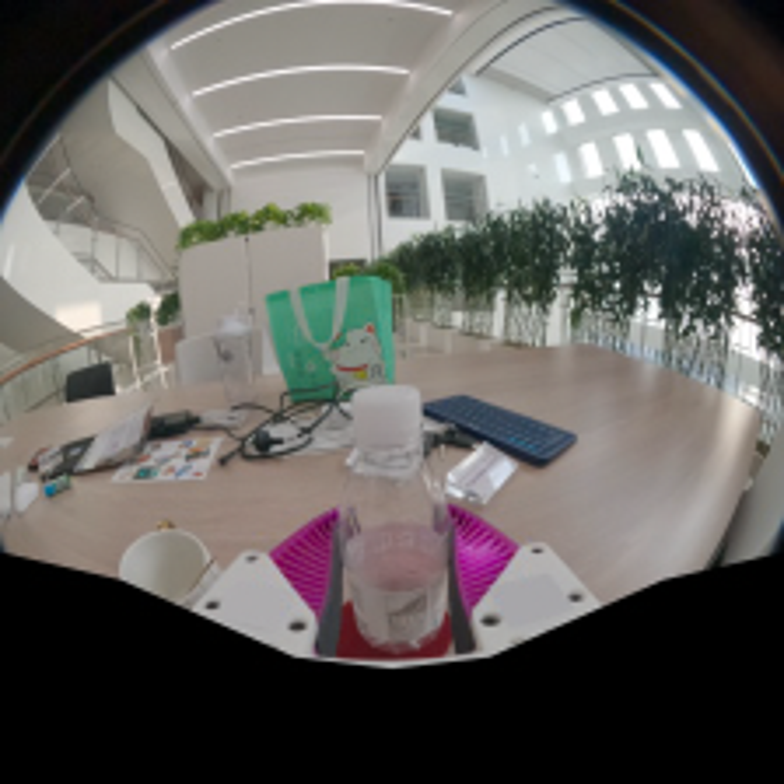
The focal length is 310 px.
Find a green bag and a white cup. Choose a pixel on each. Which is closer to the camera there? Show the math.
Green bag: at (337, 330), depth ~ 60.2 cm
White cup: at (169, 565), depth ~ 14.9 cm
Comparison: 14.9 < 60.2
Answer: white cup
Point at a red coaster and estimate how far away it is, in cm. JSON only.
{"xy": [351, 642], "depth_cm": 14.3}
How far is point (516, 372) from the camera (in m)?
0.814
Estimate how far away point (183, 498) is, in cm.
29.9
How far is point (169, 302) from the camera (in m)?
2.462
